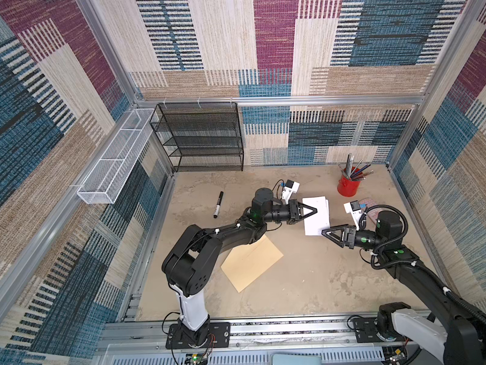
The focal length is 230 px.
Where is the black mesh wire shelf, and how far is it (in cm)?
(194, 134), 110.9 cm
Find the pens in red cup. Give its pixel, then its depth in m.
(354, 172), 1.069 m
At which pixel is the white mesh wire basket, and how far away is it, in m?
(104, 182), 0.716 m
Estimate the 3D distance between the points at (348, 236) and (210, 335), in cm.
54.3
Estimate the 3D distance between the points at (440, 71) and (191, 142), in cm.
108.2
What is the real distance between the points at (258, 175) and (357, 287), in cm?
67.6
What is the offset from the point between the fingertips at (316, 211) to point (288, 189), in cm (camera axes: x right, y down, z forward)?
-9.7, -7.7, 0.6
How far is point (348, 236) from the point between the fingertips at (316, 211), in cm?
14.0
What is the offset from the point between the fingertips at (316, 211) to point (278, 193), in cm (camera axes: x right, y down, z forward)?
-12.8, -6.1, 2.7
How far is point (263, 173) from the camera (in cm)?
120.4
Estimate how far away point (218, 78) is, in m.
0.89
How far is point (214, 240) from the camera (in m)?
0.52
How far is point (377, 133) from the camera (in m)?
1.12
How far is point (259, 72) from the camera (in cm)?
87.8
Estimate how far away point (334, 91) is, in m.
0.95
